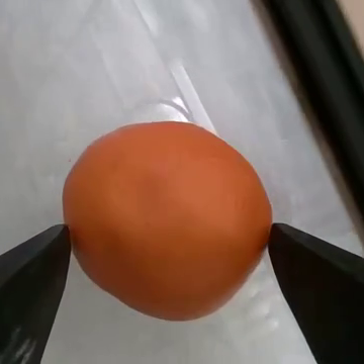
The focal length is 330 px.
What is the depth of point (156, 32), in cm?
16.6
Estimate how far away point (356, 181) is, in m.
0.155
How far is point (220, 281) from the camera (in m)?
0.099
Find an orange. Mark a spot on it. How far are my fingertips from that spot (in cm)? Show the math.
Where the fingertips would meet: at (171, 239), depth ≈ 10.9 cm
Orange: at (163, 214), depth ≈ 9.7 cm
Ahead = object depth - fingertip depth = 9.7 - 10.9 = -1.2 cm
Right of the fingertips ≈ -0.3 cm
Down from the fingertips ≈ -0.9 cm
Distance = √(ahead² + right² + down²) = √((-1.2)² + (-0.3)² + (-0.9)²) = 1.5 cm
